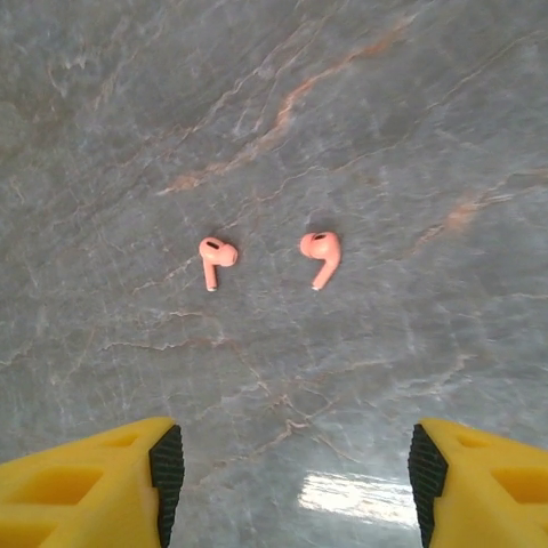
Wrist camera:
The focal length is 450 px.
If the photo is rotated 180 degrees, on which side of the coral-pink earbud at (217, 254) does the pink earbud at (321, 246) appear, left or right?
left

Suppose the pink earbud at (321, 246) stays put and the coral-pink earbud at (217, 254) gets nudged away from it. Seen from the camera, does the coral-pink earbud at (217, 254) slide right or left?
left

